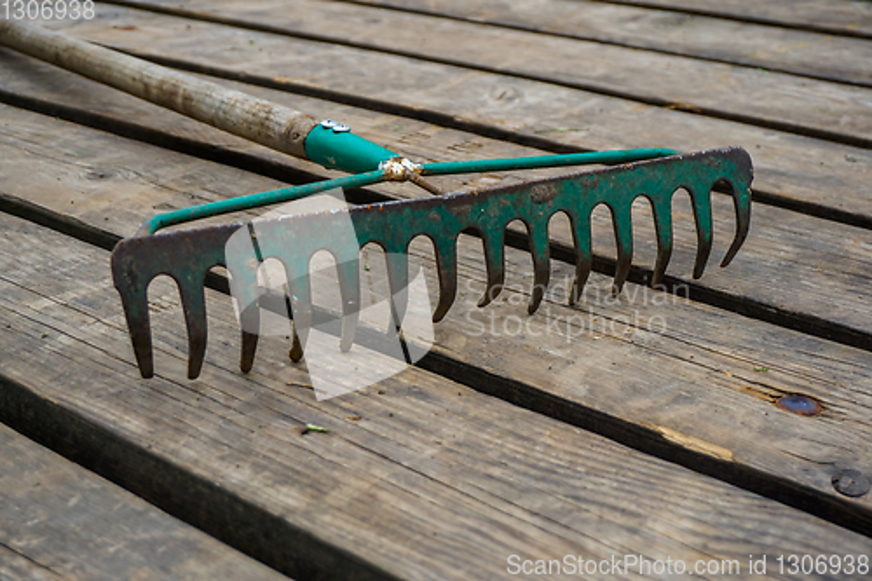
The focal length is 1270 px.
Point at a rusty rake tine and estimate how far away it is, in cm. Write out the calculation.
Position in the image: (194, 321)
Edges: (194, 281), (196, 377)
Size in the image = √((196 − 194)² + (377 − 281)²) = 96 px
Actual size ≈ 4.9 cm
Distance = focal length × actual size ÷ size in the image = 1270 × 4.9 ÷ 96 = 64.8 cm
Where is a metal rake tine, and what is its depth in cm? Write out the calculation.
Position in the image: (245, 290)
Edges: (241, 229), (250, 370)
Size in the image = √((250 − 241)² + (370 − 229)²) = 141 px
Actual size ≈ 7.2 cm
Distance = focal length × actual size ÷ size in the image = 1270 × 7.2 ÷ 141 = 64.9 cm
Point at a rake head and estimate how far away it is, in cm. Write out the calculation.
Position in the image: (436, 227)
Edges: (122, 295), (750, 180)
Size in the image = √((750 − 122)² + (295 − 180)²) = 638 px
Actual size ≈ 34.9 cm
Distance = focal length × actual size ÷ size in the image = 1270 × 34.9 ÷ 638 = 69.5 cm
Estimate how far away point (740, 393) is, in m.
0.676
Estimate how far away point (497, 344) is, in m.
0.714
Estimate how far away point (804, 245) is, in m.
0.831
